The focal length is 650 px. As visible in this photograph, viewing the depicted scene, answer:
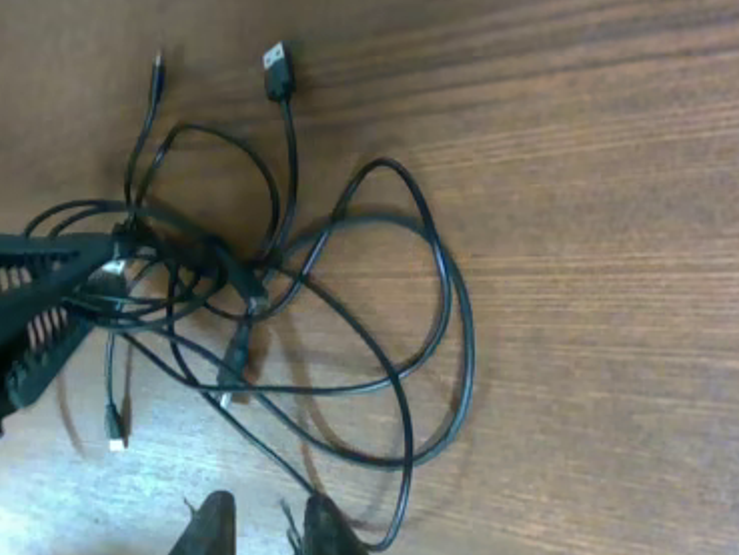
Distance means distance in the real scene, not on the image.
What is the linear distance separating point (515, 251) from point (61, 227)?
287mm

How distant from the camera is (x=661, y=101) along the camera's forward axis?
0.800 ft

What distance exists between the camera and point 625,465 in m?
0.251

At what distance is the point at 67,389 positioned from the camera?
40.2cm

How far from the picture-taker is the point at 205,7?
341 millimetres

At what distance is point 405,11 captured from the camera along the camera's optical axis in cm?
28.8

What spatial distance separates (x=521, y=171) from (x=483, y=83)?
0.130ft

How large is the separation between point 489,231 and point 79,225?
26.4 cm

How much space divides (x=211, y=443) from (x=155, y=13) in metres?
0.245

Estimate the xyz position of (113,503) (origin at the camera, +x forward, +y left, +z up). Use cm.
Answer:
(38.2, 15.8, -14.1)

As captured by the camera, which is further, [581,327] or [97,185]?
[97,185]

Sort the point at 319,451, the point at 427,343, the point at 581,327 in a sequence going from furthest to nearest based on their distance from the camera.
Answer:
the point at 319,451, the point at 427,343, the point at 581,327

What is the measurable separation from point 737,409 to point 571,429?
0.176ft

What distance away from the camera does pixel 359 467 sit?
301 mm

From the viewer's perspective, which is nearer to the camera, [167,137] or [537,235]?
[537,235]

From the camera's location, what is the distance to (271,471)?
1.066ft

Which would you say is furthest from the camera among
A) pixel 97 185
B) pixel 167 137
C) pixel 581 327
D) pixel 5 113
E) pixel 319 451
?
pixel 5 113

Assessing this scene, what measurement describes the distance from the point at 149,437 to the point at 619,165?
282 mm

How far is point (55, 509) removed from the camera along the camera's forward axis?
1.344 ft

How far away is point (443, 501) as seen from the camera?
0.283 m

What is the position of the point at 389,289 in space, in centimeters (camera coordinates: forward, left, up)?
(29.3, -0.8, -0.5)

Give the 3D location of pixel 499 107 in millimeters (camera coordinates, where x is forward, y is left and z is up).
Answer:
(270, -51, 68)

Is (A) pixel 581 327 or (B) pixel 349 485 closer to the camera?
(A) pixel 581 327
